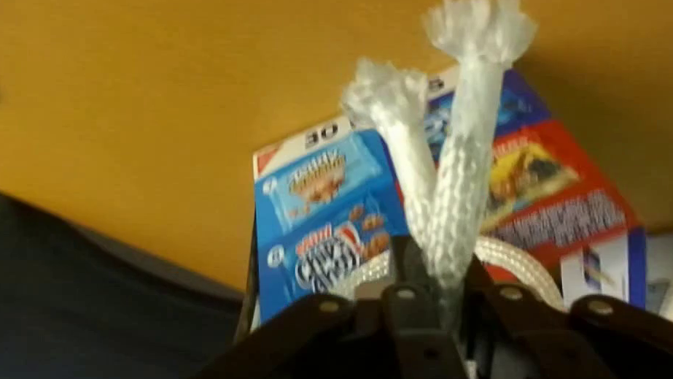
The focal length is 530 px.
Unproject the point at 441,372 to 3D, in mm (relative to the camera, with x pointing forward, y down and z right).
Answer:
(92, 32, 18)

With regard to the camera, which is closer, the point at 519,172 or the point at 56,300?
the point at 519,172

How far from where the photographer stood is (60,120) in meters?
0.465

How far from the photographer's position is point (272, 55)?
444 millimetres

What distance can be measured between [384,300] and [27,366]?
20.95 inches

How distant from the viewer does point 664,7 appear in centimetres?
45.0

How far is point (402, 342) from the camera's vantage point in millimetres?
100

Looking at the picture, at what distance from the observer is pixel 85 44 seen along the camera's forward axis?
1.388 feet

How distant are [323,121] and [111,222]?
0.810ft

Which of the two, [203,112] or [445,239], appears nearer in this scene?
[445,239]

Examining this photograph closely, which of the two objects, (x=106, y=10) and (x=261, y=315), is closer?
(x=261, y=315)

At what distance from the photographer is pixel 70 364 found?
559 millimetres

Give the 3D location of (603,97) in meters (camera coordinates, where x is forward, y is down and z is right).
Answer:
(0.503, -0.086, 0.249)

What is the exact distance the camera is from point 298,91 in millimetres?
469

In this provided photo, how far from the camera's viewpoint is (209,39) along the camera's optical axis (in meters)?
0.431

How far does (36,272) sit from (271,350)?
541mm

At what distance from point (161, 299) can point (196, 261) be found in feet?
0.422
